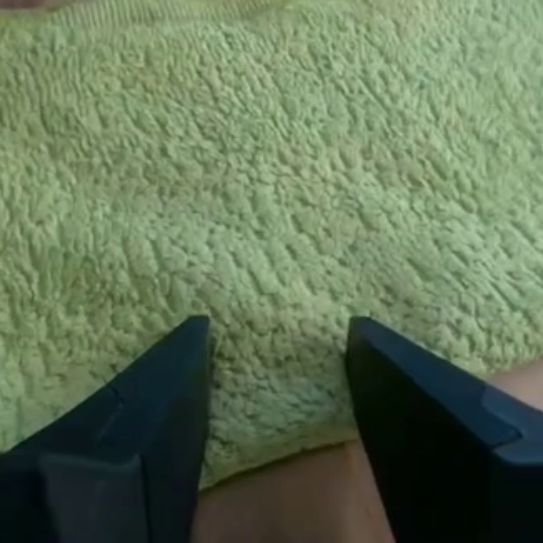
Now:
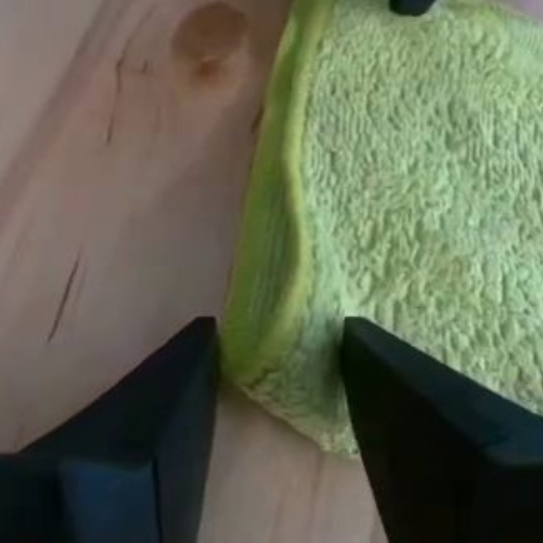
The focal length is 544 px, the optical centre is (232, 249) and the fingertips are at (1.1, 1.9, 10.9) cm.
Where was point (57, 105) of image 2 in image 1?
out of view
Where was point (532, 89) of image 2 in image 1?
[121, 51]
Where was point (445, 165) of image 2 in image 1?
[53, 177]
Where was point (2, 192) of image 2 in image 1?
out of view
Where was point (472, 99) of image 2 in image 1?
[61, 95]
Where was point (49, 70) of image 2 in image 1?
out of view
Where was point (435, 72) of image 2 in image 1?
[8, 92]
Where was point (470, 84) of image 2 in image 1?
[52, 82]
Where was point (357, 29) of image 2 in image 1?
out of view
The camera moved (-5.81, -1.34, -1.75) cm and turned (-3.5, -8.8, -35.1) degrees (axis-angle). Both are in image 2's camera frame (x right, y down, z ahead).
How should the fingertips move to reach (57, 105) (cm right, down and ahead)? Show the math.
In image 1: out of view, so can't triangulate
Estimated depth: about 12.2 cm
Right of the camera = (x - centre x) * depth / focal length = (57 - 232) * 12.2 / 544 = -3.9 cm
Down from the camera = (y - centre y) * depth / focal length = (105 - 249) * 12.2 / 544 = -3.2 cm
From the fingertips = (right, down, depth) - fingertips = (-3.9, -3.2, 12.2) - (1.1, 1.9, 10.9) = (-5.0, -5.1, 1.3) cm
Would closing now pinch that exact spot? no
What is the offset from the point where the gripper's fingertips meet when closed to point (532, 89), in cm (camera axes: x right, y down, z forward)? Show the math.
In image 1: (121, 51)
Lens distortion: small
Without the rotation = (121, 51) rotated by (3.5, 8.8, 35.1) degrees = (346, 11)
Disparity in x = 346 - 532 = -186 px
Pixels from centre = 346 - 232 = 114 px
Depth = (focal length * move right - pixels from centre * move ahead) / disparity = (544 * (-5.81) - 114 * (-1.75)) / (-186) = (-3160.64 - (-199.5)) / (-186) = -2961.14 / (-186) = 15.9 cm
Right of the camera = (x - centre x) * depth / focal length = (532 - 232) * 15.9 / 544 = 8.8 cm
Down from the camera = (y - centre y) * depth / focal length = (89 - 249) * 15.9 / 544 = -4.7 cm
From the fingertips = (right, down, depth) - fingertips = (8.8, -4.7, 15.9) - (1.1, 1.9, 10.9) = (7.7, -6.6, 5.0) cm
Would closing now pinch that exact spot? no
